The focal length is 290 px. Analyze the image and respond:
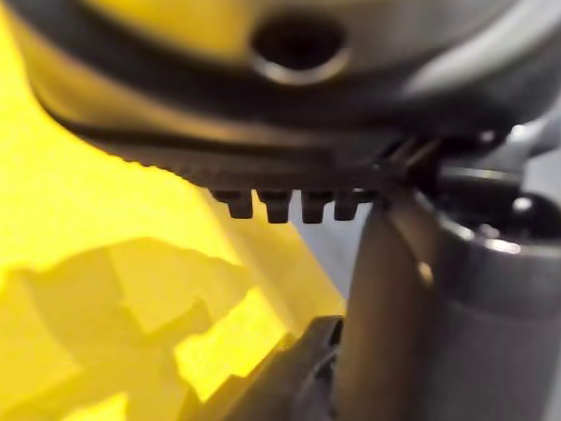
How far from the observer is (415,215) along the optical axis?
5.3 centimetres

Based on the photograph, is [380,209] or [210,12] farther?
[380,209]

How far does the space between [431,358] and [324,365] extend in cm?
4.9

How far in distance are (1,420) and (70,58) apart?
0.139m

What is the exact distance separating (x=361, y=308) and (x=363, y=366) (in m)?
0.012

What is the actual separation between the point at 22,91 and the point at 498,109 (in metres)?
0.276

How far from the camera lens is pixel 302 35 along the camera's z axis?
0.044 m

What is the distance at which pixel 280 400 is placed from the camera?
0.269 feet

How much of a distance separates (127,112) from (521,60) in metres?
0.061

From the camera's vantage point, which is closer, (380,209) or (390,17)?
(390,17)

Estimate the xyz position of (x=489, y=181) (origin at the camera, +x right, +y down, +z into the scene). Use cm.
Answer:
(3.6, -0.5, 4.9)

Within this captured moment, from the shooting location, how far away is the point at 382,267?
0.060 metres

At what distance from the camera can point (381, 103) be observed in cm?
4.6

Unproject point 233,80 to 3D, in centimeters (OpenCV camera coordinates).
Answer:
(-0.7, -2.0, 4.8)

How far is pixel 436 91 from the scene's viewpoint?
4.5cm

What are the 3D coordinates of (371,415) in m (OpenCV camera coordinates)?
(0.019, 0.043, 0.058)

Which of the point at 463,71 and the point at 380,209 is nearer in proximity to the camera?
the point at 463,71

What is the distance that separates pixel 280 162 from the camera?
0.193 ft

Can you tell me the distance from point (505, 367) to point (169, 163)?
73 millimetres

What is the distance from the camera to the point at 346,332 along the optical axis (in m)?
0.071

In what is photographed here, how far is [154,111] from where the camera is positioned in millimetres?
52
